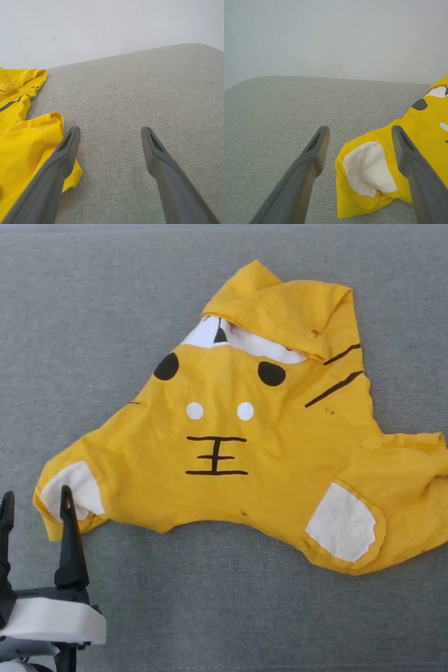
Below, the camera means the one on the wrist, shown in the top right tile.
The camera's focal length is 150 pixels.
From the lens, the pale wall @ [367, 37] is about 49.8 centimetres away.
From the lens, the surface at [239, 36] is about 60.7 centimetres away.
From the lens, the surface at [417, 175] is about 6.3 centimetres away.
From the lens, the surface at [323, 212] is about 16.6 centimetres away.
From the lens, the surface at [348, 157] is about 15.0 centimetres away.
From the lens, the surface at [419, 64] is about 50.4 centimetres away.
Seen from the camera, the surface at [435, 57] lies at a depth of 47.5 centimetres.
In this image, the depth of the surface at [250, 175] is roughly 21.3 centimetres.
